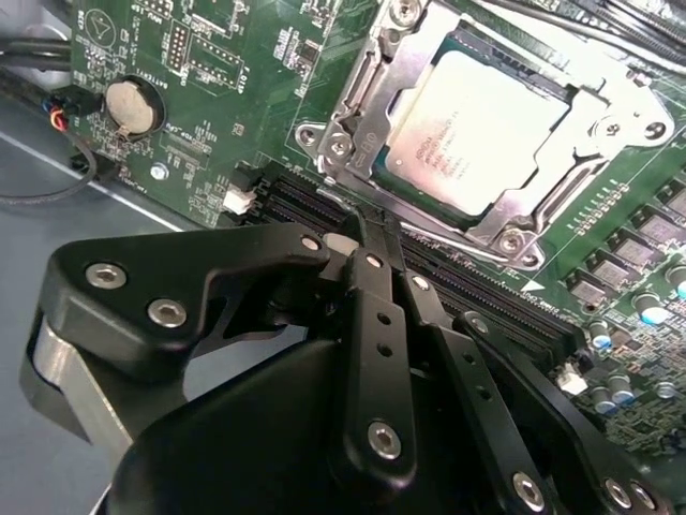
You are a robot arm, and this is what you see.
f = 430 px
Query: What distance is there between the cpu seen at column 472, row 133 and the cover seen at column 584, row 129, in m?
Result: Roughly 0.032m.
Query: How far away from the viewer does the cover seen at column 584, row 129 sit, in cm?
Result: Roughly 12.4cm.
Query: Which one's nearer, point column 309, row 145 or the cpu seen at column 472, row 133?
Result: The cpu seen at column 472, row 133.
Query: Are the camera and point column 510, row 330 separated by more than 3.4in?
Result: Yes.
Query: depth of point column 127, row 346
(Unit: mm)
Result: Roughly 65mm.
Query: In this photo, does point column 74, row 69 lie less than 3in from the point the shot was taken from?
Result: No.
